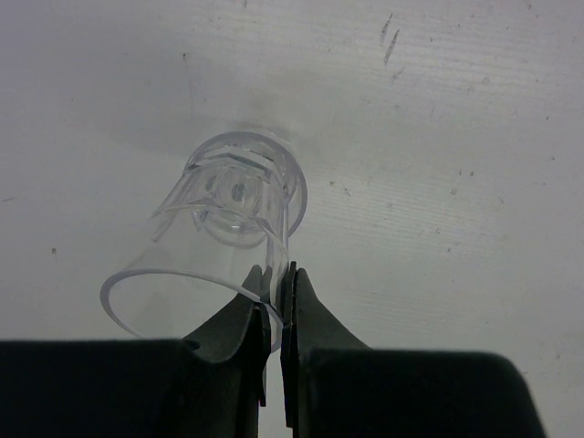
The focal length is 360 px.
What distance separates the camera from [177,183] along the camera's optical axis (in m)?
0.252

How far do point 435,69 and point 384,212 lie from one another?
0.097 m

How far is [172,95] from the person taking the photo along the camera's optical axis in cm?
23.0

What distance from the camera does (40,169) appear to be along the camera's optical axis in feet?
0.837

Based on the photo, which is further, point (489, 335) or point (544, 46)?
point (489, 335)

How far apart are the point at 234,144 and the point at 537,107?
195mm

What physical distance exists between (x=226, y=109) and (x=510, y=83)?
0.179 meters

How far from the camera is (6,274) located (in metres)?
0.295

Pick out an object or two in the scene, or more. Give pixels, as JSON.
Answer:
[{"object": "clear tumbler", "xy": [228, 219]}]

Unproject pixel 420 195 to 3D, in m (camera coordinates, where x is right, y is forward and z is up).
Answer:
(0.086, 0.249, 0.018)

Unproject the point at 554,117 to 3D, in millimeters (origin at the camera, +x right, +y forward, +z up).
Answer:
(163, 224, 67)

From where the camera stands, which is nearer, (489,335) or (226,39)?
(226,39)

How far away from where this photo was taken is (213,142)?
0.241 meters

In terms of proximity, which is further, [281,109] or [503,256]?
[503,256]

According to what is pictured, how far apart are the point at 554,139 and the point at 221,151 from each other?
0.718 feet

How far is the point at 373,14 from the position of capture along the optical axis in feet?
0.676

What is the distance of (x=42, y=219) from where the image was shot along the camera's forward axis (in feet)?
0.891

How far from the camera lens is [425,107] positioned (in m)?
0.225
